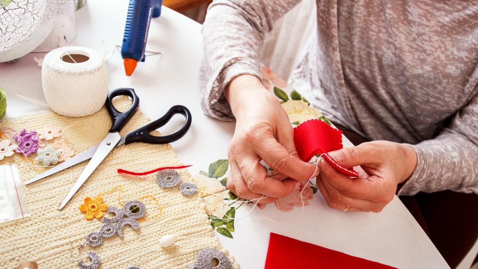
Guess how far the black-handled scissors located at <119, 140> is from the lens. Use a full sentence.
Measured from the camera, the black-handled scissors located at <119, 140> is 546 millimeters away.
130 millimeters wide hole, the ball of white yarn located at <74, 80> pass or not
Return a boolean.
true
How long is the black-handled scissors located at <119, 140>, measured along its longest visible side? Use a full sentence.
The longest visible dimension of the black-handled scissors located at <119, 140> is 183 millimeters.
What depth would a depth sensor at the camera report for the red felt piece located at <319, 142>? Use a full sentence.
From the viewpoint of this photo, the red felt piece located at <319, 142> is 535 millimeters away.
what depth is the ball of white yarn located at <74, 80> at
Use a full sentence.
The range from the camera to the ball of white yarn located at <74, 80> is 529 millimeters.
